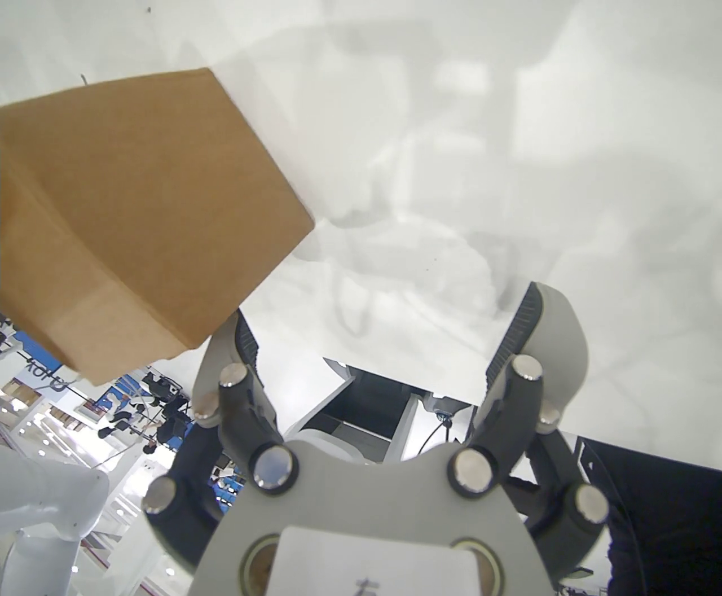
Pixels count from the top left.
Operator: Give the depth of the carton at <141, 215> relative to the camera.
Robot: 73 millimeters.
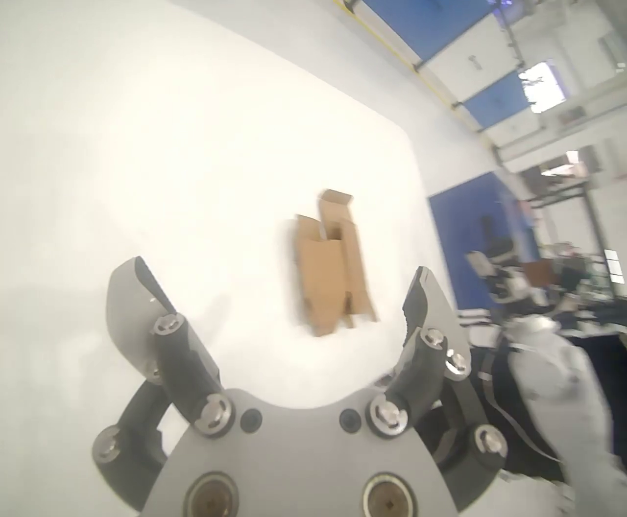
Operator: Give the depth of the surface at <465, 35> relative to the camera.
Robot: 2701 millimeters.
